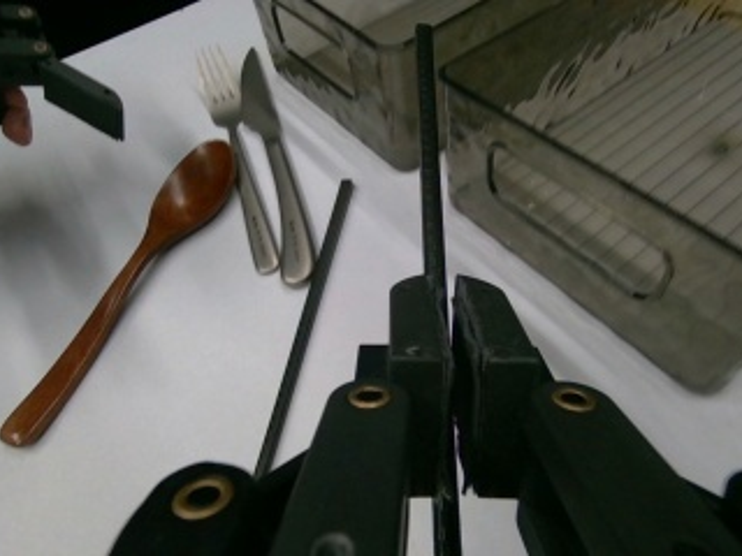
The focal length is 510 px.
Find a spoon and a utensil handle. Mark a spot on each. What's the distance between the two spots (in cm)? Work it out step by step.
Spoon: pixel (195, 191), depth ≈ 27.7 cm
Utensil handle: pixel (297, 246), depth ≈ 25.3 cm
Offset across the image ≈ 6.9 cm
Depth offset = 27.7 − 25.3 = 2.4 cm
Straight-line distance = √(offset across the image² + depth offset²) = √(6.9² + 2.4²) = 7.3 cm
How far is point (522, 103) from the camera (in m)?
0.256
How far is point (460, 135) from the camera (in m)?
0.218
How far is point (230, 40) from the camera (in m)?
0.394
